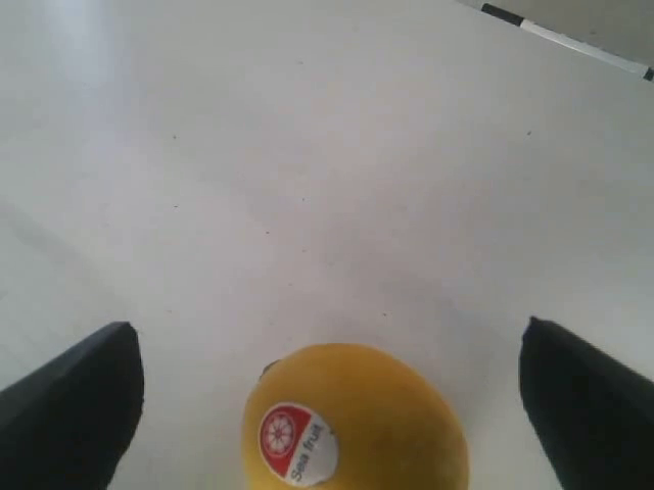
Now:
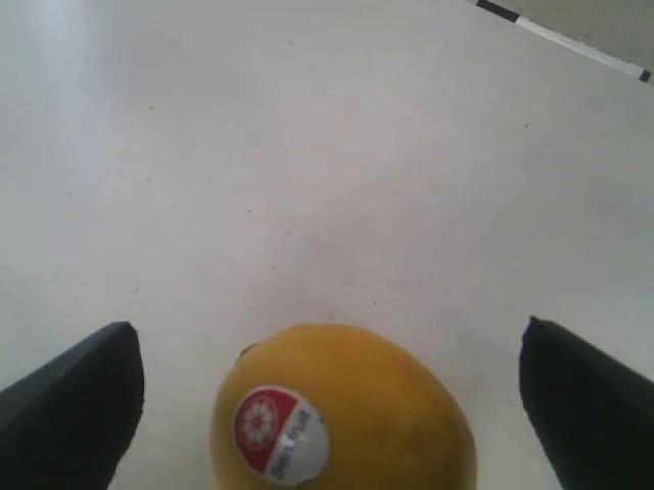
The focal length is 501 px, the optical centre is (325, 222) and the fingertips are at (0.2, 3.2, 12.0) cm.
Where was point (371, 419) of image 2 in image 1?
[373, 430]
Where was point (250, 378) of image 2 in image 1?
[272, 394]
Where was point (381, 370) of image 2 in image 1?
[383, 386]
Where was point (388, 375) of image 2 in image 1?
[390, 391]
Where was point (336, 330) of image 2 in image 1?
[346, 351]
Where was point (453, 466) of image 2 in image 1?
[444, 469]
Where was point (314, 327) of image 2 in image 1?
[326, 348]
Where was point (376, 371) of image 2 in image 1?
[379, 387]
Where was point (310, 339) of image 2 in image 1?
[322, 360]
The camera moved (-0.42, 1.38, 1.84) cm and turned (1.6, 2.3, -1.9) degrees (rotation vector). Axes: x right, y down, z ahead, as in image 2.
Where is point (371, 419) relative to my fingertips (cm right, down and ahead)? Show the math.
Match in image 1: (373, 430)
Lens distortion: small
Without the rotation = (373, 430) rotated by (-1.6, -2.3, 1.9) degrees = (346, 447)
Shift in y = 447 − 419 = 28 px
Pixels from centre = 447 − 222 = 225 px
Depth = (focal length × move down − pixels from centre × move ahead) ÷ shift = (501 × 1.38 − 225 × 1.84) ÷ 28 = (691.38 − 414) ÷ 28 = 277.38 ÷ 28 = 9.9 cm
Right of the camera = (x − centre x) × depth ÷ focal length = (371 − 325) × 9.9 ÷ 501 = 0.9 cm
Down from the camera = (y − centre y) × depth ÷ focal length = (419 − 222) × 9.9 ÷ 501 = 3.9 cm
From the fingertips = (right, down, depth) − fingertips = (0.9, 3.9, 9.9) − (0.2, 3.2, 12.0) = (0.7, 0.7, -2.1) cm
Between the fingers? yes
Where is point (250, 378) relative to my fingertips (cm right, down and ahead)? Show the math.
Match in image 1: (272, 394)
Lens distortion: small
Without the rotation = (272, 394) rotated by (-1.6, -2.3, 1.9) degrees = (245, 409)
Shift in y = 409 − 378 = 31 px
Pixels from centre = 409 − 222 = 187 px
Depth = (focal length × move down − pixels from centre × move ahead) ÷ shift = (501 × 1.38 − 187 × 1.84) ÷ 31 = (691.38 − 344.08) ÷ 31 = 347.3 ÷ 31 = 11.2 cm
Right of the camera = (x − centre x) × depth ÷ focal length = (250 − 325) × 11.2 ÷ 501 = -1.7 cm
Down from the camera = (y − centre y) × depth ÷ focal length = (378 − 222) × 11.2 ÷ 501 = 3.5 cm
From the fingertips = (right, down, depth) − fingertips = (-1.7, 3.5, 11.2) − (0.2, 3.2, 12.0) = (-1.9, 0.3, -0.8) cm
Between the fingers? yes
